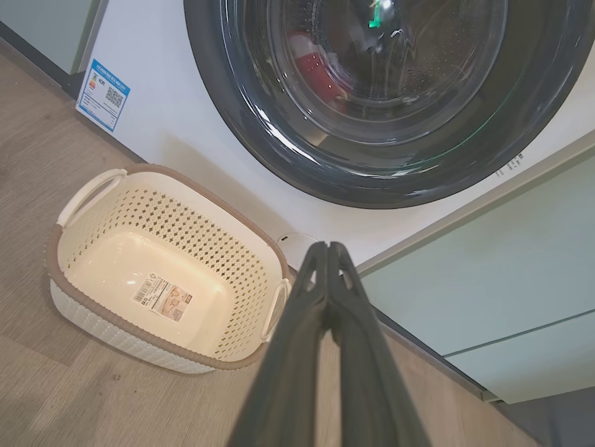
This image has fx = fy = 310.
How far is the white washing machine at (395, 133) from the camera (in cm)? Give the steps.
Physical size ≈ 77.7 cm
Opposite edges: (110, 133), (585, 133)
Size in pixels = 585 - 110 = 475 px
Depth = focal length × physical size / size in pixels = 310 × 77.7 / 475 = 50.7 cm
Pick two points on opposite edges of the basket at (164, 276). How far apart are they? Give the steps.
Physical size ≈ 25.0 cm
Opposite edges: (126, 353), (207, 191)
Size in pixels = √((207 - 126)² + (353 - 191)²) = 181 px
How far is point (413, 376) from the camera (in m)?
0.882
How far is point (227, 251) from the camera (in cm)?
55.6
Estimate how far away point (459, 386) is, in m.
1.033
